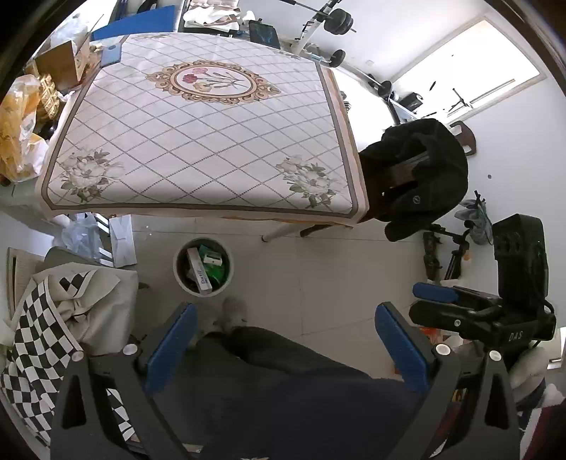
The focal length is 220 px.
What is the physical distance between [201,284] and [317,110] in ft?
2.464

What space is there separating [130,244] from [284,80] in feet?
3.279

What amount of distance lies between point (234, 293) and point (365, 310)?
0.934m

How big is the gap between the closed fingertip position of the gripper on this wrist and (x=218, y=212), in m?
0.382

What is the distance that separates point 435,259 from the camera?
1.927 meters

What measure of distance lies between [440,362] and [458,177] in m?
1.116

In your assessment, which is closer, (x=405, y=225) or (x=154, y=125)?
(x=154, y=125)

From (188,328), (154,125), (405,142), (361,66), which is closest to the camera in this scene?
(188,328)

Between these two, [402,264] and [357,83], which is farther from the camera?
[357,83]

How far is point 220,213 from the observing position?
0.473 metres

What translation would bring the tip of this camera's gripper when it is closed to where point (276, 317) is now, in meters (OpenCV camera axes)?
(-0.044, 0.385, 1.025)

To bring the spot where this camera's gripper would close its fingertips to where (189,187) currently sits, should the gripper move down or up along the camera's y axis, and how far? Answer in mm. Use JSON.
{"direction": "up", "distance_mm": 143}

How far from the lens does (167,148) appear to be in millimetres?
397

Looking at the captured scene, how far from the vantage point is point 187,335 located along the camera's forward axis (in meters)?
0.099

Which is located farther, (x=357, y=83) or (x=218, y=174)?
(x=357, y=83)

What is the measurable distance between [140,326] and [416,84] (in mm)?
4213

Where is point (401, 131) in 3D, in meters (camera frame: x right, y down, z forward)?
(0.621, -0.585, 0.937)

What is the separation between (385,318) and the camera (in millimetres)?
103

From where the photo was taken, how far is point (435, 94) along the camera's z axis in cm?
235.6

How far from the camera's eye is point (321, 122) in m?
0.613

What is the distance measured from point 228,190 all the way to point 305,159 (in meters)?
0.232

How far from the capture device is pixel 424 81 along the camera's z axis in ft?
7.098

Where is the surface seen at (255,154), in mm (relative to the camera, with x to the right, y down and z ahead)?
(-70, -205, 488)

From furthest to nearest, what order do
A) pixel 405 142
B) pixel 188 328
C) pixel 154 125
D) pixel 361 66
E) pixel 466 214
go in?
pixel 361 66
pixel 466 214
pixel 405 142
pixel 154 125
pixel 188 328

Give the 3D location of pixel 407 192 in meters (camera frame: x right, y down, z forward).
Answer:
(0.640, -0.255, 0.995)

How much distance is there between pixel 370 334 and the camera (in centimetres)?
141.7

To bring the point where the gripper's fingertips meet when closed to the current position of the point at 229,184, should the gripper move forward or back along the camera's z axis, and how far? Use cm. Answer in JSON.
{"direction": "forward", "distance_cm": 31.5}
